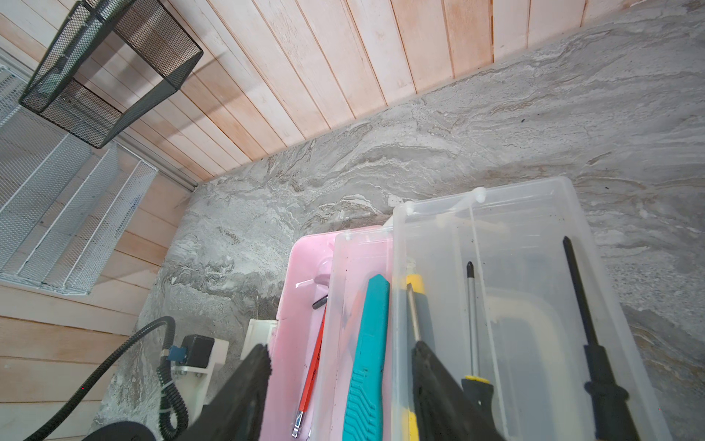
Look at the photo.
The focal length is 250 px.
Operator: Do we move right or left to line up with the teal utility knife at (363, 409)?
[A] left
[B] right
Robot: B
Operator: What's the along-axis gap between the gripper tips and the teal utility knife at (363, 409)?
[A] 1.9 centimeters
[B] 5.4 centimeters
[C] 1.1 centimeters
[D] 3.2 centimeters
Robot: B
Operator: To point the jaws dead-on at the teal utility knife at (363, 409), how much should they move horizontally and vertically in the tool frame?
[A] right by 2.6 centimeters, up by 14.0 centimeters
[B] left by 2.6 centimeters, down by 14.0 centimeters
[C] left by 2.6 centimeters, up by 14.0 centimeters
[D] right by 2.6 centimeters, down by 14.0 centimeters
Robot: D
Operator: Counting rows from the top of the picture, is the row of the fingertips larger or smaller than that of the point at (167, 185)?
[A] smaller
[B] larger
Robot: B
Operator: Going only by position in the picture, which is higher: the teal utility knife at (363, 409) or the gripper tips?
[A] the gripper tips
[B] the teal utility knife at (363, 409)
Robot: A
